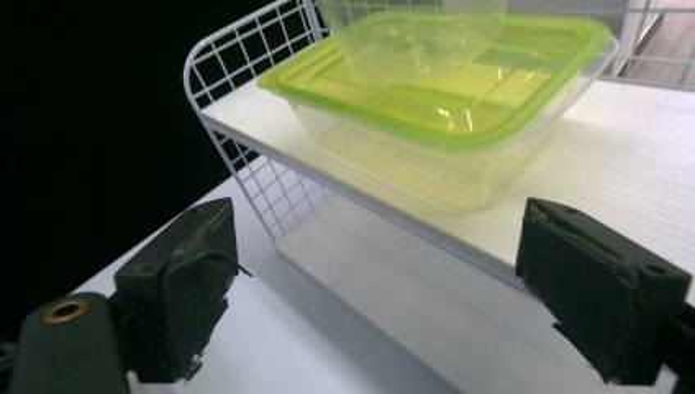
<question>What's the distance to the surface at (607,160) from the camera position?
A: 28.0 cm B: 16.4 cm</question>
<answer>B</answer>
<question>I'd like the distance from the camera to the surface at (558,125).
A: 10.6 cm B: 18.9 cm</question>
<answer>B</answer>
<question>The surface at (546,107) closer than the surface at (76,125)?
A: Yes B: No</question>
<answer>A</answer>
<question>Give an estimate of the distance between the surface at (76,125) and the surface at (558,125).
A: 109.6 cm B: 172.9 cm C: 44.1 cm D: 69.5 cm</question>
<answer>A</answer>
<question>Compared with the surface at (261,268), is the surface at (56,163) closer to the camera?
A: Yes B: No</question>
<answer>B</answer>
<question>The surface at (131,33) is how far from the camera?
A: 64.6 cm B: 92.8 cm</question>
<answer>B</answer>
